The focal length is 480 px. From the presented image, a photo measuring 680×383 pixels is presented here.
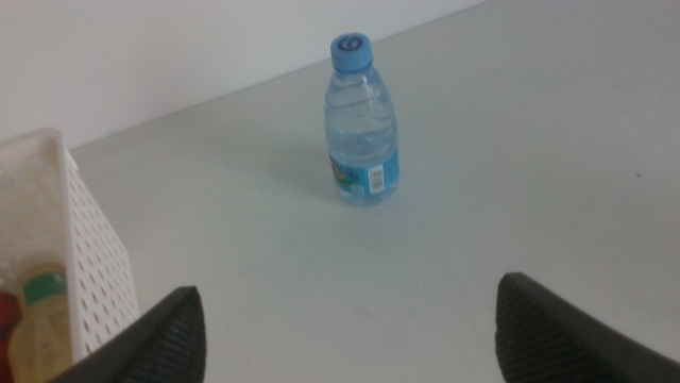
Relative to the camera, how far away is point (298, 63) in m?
0.629

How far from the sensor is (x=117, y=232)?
494mm

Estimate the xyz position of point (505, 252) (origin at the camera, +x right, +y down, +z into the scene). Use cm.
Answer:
(13.9, 5.1, 41.9)

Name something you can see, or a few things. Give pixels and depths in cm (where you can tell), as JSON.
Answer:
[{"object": "water bottle", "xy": [363, 121]}, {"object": "yellowish bottle", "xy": [40, 318], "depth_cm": 36.3}]

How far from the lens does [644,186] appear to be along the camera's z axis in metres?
0.444

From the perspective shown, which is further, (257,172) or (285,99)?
(285,99)

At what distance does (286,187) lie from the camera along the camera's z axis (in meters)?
0.505

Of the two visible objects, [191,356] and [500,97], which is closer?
[191,356]

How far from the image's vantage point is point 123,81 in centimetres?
54.9

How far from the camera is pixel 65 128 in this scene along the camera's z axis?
560 millimetres

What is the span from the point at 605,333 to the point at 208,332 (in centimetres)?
37.0

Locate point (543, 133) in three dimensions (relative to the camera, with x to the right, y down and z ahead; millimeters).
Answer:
(208, -63, 507)

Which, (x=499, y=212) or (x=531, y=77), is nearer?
(x=499, y=212)

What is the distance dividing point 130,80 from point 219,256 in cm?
24.7

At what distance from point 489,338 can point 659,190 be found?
0.220 meters

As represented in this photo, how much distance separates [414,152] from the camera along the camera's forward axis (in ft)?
1.685

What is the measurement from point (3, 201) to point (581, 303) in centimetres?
46.8

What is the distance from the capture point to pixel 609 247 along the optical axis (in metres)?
0.408
